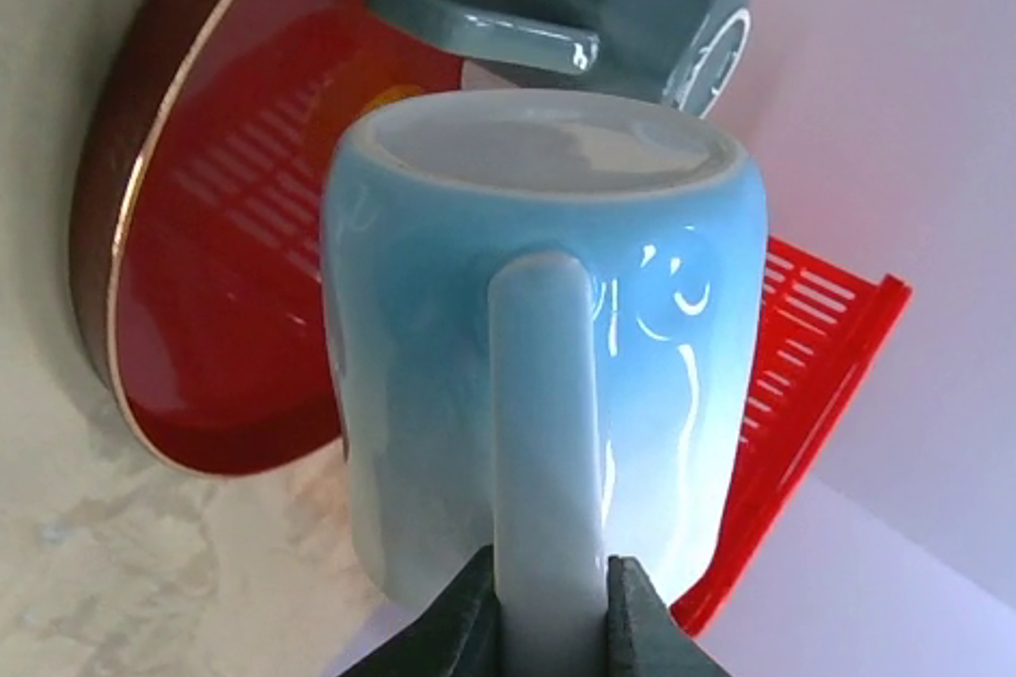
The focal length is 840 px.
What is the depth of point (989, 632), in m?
1.005
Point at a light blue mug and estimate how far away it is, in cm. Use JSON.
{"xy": [546, 253], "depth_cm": 12.2}
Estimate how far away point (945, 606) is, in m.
1.014
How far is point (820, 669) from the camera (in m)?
0.966
